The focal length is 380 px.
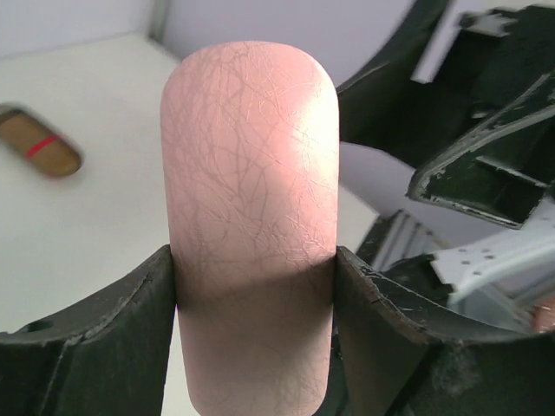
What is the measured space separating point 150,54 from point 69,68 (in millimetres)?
196

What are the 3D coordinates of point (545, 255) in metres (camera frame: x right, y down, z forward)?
(0.333, 0.059, 0.475)

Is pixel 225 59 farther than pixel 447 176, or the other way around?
pixel 447 176

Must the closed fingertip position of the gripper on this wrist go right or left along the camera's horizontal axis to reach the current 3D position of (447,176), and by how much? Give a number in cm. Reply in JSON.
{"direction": "right", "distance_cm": 8.3}

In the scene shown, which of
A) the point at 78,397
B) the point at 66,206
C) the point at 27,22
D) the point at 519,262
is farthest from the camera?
the point at 27,22

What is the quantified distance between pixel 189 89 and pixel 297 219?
52mm

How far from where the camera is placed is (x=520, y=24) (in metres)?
0.195

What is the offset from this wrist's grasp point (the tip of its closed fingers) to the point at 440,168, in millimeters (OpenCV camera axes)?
(78, -35, 13)

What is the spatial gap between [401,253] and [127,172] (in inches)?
20.61

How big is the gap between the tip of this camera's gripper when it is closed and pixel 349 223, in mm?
611

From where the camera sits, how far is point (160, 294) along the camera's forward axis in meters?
0.114

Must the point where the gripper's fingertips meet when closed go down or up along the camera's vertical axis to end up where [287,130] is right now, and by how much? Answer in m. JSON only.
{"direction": "up", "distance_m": 0.042}

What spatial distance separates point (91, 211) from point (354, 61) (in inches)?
21.39

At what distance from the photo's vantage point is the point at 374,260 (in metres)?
0.696

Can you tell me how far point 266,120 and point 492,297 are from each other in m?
0.794

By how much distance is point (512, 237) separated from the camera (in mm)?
492

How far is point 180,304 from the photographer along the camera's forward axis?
0.134 m

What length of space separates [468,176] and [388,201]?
674 millimetres

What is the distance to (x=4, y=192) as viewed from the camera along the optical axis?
48.1 cm

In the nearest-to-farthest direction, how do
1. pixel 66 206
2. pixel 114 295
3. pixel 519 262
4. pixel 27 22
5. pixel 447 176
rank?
pixel 114 295 < pixel 447 176 < pixel 519 262 < pixel 66 206 < pixel 27 22

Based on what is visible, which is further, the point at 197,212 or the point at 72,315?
the point at 197,212

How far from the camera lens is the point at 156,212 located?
0.564 meters

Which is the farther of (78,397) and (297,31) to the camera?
(297,31)

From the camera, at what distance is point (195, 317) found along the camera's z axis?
0.130m

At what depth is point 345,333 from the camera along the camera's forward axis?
0.125 meters

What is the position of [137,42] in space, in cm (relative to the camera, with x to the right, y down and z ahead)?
(-32.4, -38.1, 84.7)

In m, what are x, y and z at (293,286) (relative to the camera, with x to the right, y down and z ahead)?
(0.005, 0.026, 0.123)
